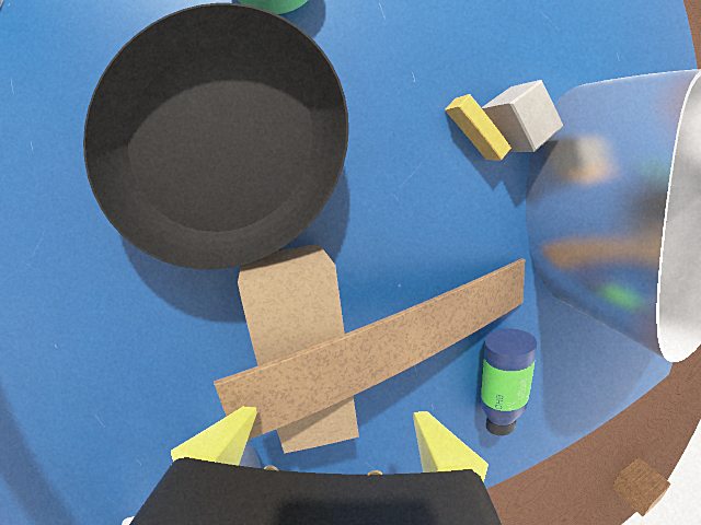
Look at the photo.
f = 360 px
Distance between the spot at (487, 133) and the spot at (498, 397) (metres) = 0.212
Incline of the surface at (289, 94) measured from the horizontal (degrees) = 0
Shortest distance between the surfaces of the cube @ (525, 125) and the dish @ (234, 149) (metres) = 0.112
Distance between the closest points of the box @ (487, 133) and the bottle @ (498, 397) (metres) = 0.148
